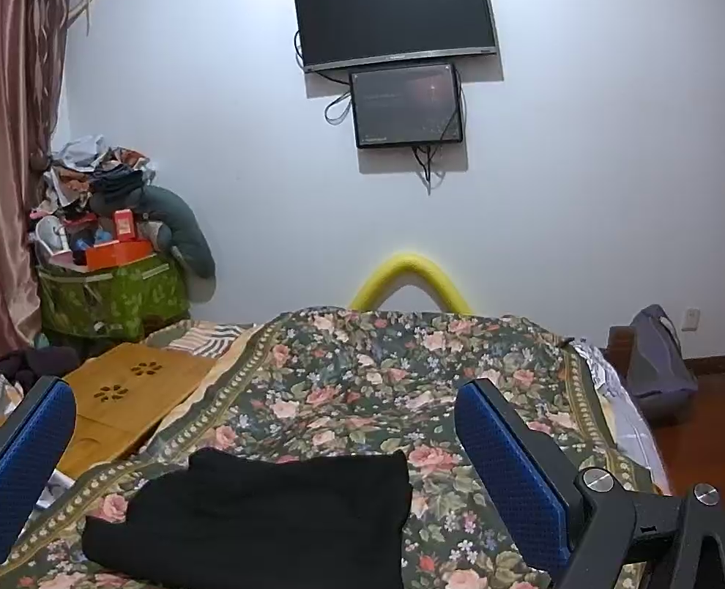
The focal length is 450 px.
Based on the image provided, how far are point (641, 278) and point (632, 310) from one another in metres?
0.14

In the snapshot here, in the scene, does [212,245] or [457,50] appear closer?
[457,50]

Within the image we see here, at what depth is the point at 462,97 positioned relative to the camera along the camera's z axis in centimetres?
153.9

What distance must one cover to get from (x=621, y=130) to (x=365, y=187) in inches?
41.58

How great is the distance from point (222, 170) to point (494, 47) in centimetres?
121.9

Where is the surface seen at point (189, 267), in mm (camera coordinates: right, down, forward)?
(-764, -115, 1903)

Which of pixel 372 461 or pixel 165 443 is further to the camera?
pixel 165 443

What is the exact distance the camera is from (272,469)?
52.0 cm

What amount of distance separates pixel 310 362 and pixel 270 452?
1.007 feet

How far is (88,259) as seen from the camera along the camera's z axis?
154.0 centimetres

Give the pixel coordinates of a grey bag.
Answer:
[657,359]

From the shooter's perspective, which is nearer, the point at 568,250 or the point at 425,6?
the point at 425,6

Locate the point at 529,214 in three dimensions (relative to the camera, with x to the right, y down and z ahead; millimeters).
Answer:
(642, -285, 1621)

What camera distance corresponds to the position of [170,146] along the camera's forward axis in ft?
6.00

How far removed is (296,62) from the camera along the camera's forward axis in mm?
1615

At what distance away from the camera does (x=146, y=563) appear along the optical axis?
0.34 metres

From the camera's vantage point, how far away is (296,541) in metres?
0.40

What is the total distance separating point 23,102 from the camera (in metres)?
1.55
